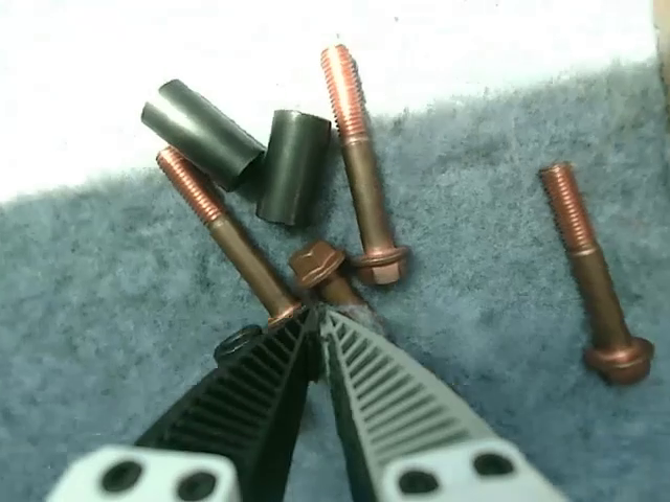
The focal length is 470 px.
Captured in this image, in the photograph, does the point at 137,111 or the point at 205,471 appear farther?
the point at 137,111

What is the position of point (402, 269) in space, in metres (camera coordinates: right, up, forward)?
(0.021, -0.006, 0.149)

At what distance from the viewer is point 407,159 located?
0.507ft

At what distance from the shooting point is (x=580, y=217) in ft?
0.497

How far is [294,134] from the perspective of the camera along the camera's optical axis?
13.9 centimetres

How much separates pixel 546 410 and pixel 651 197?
0.081m

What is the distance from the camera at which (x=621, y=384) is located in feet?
0.521

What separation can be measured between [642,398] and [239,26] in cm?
18.7

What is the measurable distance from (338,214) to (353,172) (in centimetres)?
1.6

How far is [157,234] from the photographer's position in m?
0.156

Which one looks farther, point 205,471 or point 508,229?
point 508,229

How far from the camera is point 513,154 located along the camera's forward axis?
0.508 feet

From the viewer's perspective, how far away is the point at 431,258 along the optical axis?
16.0cm

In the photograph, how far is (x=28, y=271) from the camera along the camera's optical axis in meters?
0.157

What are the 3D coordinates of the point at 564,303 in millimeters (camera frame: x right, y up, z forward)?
(79, -19, 163)

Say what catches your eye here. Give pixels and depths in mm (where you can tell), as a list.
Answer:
- sleeve (240,341)
- hex-headed bolt (318,263): 146 mm

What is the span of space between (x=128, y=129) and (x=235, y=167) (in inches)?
1.62
